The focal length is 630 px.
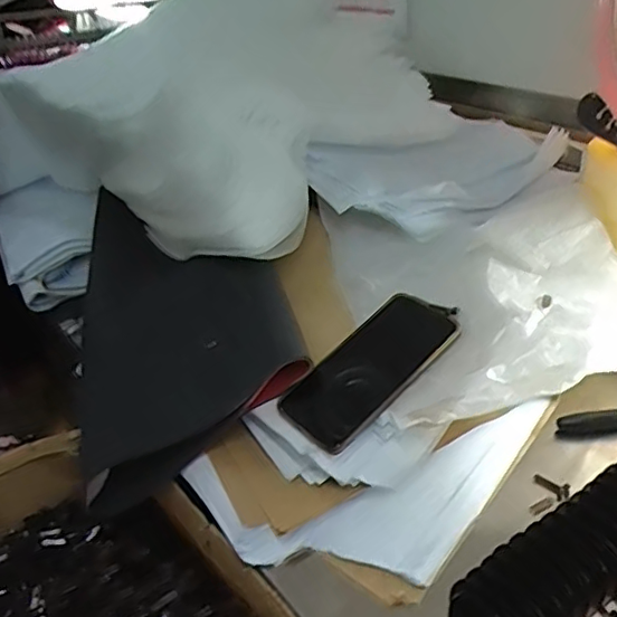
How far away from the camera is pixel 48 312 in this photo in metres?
0.806

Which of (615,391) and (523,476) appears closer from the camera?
(523,476)

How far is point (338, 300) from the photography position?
605 mm

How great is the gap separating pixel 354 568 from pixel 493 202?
0.405 meters

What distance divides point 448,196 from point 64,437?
46.9 cm

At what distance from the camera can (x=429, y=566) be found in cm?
46.5

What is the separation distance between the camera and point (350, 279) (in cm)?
61.7

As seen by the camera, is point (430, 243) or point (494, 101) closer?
point (430, 243)

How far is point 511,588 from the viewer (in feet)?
1.165

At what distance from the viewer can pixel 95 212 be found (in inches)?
34.43

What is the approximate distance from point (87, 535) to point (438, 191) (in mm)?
478

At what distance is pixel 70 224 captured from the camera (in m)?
0.833

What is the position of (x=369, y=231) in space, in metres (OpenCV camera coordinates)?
(0.061, -0.077, 0.631)

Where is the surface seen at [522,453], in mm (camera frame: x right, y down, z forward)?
(189, 128, 552)

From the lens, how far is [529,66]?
1.088m

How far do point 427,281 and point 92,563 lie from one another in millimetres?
389

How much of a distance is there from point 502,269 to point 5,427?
0.627 metres

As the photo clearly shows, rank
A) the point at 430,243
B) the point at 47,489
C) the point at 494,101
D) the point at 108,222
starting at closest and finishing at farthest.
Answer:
the point at 430,243, the point at 47,489, the point at 108,222, the point at 494,101

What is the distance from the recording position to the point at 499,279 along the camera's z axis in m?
0.566

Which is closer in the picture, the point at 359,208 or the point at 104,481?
the point at 104,481

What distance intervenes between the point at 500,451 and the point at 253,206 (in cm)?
32.8

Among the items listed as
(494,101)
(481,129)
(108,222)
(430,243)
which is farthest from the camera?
(494,101)

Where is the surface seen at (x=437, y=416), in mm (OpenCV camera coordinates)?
(100, 84, 487)
